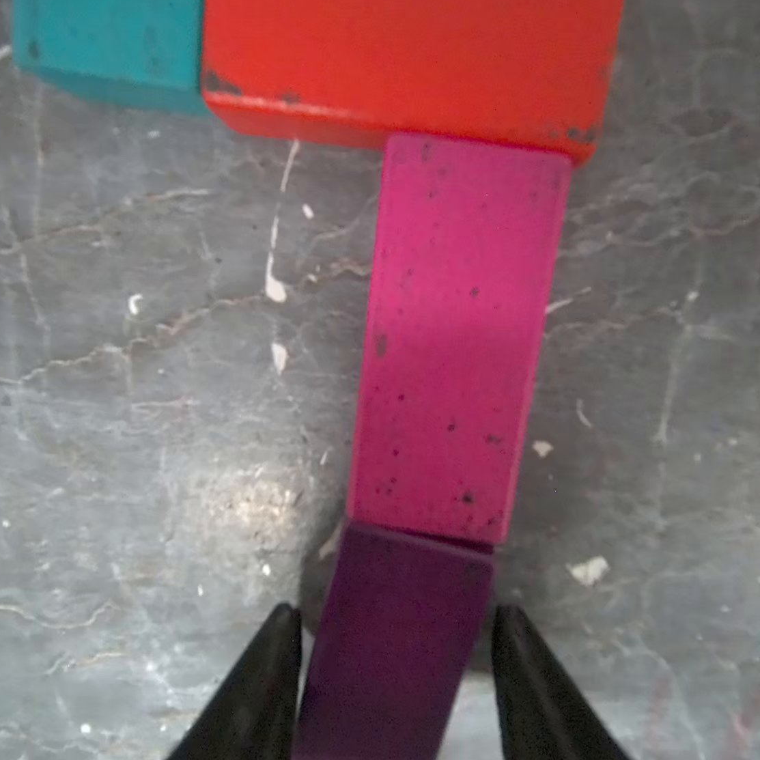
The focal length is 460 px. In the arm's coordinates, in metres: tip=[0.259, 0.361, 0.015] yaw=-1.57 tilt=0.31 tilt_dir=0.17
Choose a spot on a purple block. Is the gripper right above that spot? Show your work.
Purple block: pixel (395, 634)
Where the gripper would land: (406, 624)
Error right in the picture ≈ -0.002 m
Error up in the picture ≈ 0.006 m (measured parallel to the ground, though from here the point appears below the landing spot)
Picture right, in the arm's axes = (cos(yaw), sin(yaw)) = (cos(-1.57), sin(-1.57)) = (0.001, -1.000)
Picture up, in the arm's axes = (-sin(yaw), cos(yaw)) = (1.000, 0.001)
Move = error right × picture right + error up × picture up = -0.002 × (0.001, -1.000) + 0.006 × (1.000, 0.001) = (0.006, 0.002) m
New position = tip + move = (0.259, 0.361) + (0.006, 0.002) = (0.265, 0.363) m
Length of the move = √(0.006² + 0.002²) = 0.006 m
Lined up (within 0.02 m)? 0.006 < 0.02, so yes
